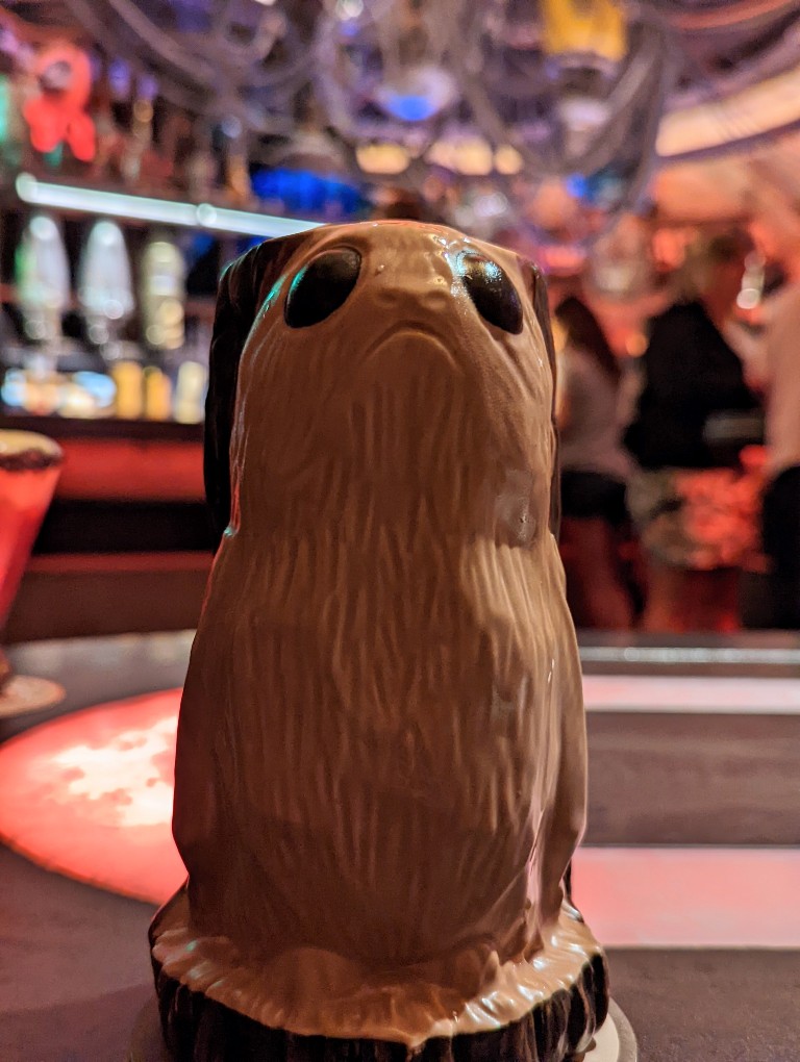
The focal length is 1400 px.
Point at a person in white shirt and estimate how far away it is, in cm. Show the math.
Position in the image: (592, 471)
Endpoints: (573, 296), (601, 627)
Span in the image = √((601 − 573)² + (627 − 296)²) = 332 px
Actual span ≈ 93.9 cm
Distance = focal length × actual span / span in the image = 1400 × 93.9 / 332 = 396.0 cm
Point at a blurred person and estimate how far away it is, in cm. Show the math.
Position in the image: (682, 457)
Endpoints: (685, 629), (701, 241)
Span in the image = √((701 − 685)² + (629 − 241)²) = 388 px
Actual span ≈ 112.0 cm
Distance = focal length × actual span / span in the image = 1400 × 112.0 / 388 = 404.1 cm
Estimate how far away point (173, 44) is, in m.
3.487
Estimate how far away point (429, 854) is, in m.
1.784
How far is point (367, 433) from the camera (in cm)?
179.0
